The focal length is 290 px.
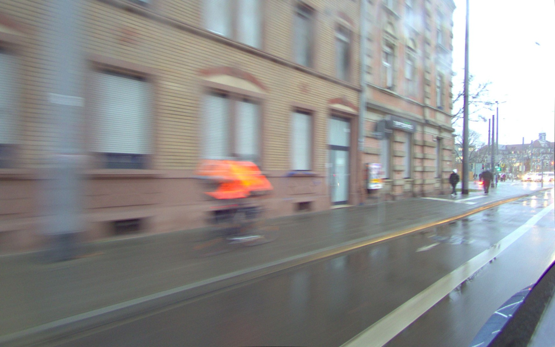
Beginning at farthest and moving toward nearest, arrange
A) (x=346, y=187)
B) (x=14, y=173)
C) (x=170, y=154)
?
(x=346, y=187) > (x=170, y=154) > (x=14, y=173)

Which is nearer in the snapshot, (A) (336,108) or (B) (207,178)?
(B) (207,178)

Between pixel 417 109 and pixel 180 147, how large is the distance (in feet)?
42.8

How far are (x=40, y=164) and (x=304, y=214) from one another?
662 cm

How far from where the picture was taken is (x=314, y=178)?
968 centimetres

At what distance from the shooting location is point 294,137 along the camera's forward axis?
30.5 ft

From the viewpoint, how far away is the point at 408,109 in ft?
46.7

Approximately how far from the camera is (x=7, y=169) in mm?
4606

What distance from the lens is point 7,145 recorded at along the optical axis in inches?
189

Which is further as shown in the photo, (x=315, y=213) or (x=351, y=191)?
(x=351, y=191)

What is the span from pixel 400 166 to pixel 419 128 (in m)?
3.07

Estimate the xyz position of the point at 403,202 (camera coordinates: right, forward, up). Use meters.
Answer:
(5.70, 12.63, -1.36)

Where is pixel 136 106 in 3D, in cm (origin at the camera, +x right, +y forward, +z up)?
(-293, 611, 130)

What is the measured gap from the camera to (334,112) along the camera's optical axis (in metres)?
10.6

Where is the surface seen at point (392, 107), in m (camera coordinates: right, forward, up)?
(5.40, 13.10, 2.74)

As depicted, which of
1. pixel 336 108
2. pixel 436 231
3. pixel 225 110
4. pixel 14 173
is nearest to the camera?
pixel 14 173

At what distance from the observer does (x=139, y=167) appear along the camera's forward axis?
620cm

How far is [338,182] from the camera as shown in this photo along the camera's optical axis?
437 inches

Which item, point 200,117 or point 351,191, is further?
point 351,191

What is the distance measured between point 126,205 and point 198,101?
9.10 feet

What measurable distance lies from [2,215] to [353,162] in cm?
1022

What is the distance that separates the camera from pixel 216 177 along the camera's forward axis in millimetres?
4652

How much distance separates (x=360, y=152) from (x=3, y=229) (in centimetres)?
1050
